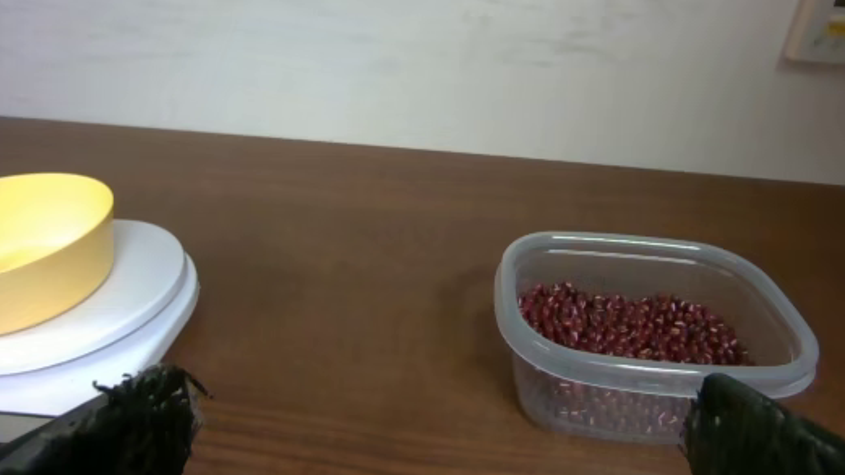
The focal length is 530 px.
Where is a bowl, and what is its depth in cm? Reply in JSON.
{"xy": [20, 226], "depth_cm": 33.9}
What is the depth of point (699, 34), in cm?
55.3
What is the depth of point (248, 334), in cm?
34.4
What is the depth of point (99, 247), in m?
0.30
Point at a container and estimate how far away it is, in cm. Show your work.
Position in the image: (592, 396)
Edge pixels: (500, 329), (818, 351)
Size in pixels = √((818 − 500)² + (351 − 329)²) = 319 px
Physical size ≈ 15.7 cm
Distance = focal length × physical size / size in pixels = 530 × 15.7 / 319 = 26.1 cm
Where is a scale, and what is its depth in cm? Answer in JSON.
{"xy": [17, 376], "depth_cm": 27.3}
